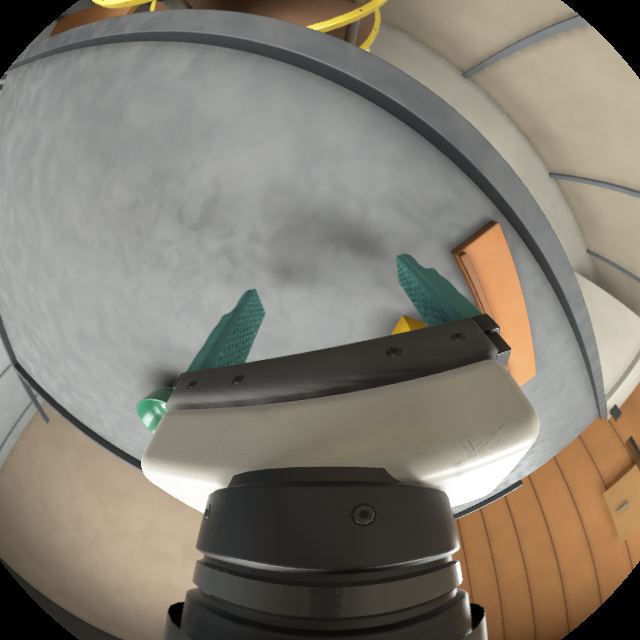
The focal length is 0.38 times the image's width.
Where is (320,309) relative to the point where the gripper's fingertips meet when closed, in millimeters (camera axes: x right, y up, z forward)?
(-5, -16, 58)

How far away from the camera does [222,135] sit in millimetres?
154

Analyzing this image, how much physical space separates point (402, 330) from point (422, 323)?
0.095ft

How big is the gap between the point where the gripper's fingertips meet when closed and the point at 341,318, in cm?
6.9

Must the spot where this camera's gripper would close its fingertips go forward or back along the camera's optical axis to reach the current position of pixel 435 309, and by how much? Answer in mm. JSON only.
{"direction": "back", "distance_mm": 76}

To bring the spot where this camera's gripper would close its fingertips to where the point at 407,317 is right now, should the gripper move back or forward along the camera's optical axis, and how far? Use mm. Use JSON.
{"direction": "forward", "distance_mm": 54}

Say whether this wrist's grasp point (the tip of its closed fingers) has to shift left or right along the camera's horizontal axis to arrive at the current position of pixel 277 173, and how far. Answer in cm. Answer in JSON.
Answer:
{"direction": "left", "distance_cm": 4.1}

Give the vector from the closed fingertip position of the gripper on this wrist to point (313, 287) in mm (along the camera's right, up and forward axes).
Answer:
(-12, 4, 46)

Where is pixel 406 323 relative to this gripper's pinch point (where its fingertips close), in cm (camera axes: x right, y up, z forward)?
(7.9, -3.0, 4.4)

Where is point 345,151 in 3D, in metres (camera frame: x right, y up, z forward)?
(0.021, 0.138, 0.164)

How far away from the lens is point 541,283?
0.21 meters

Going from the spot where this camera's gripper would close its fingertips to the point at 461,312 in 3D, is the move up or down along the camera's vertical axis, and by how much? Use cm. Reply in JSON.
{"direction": "down", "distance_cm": 2.4}

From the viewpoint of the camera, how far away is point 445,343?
64mm

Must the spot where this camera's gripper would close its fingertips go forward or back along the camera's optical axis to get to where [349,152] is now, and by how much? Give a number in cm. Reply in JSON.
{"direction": "back", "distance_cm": 1.9}

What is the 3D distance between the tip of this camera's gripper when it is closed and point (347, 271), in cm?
4.5

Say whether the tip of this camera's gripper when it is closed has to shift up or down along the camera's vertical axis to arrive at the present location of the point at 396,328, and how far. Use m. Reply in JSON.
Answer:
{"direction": "down", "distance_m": 0.036}

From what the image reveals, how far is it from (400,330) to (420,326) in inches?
0.85

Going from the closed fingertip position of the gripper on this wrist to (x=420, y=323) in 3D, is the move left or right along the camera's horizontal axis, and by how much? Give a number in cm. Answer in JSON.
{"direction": "right", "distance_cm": 10.0}

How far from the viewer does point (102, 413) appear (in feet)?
1.33

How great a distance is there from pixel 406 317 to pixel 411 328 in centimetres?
2.1
